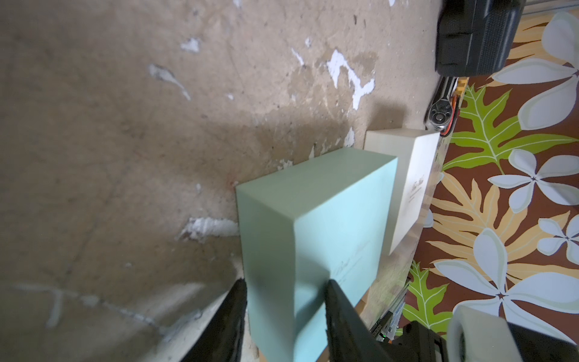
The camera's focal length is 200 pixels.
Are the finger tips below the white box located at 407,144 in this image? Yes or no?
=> yes
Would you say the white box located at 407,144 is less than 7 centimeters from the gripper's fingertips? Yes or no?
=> no
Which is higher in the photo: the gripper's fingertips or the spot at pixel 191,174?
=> the spot at pixel 191,174
